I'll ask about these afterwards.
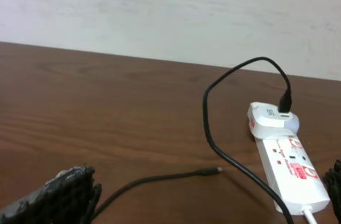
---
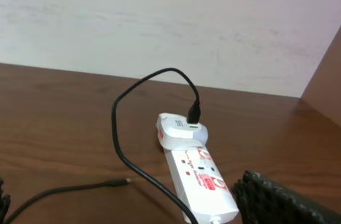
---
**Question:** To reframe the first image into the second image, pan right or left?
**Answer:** Right

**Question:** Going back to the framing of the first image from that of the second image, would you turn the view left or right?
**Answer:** Left

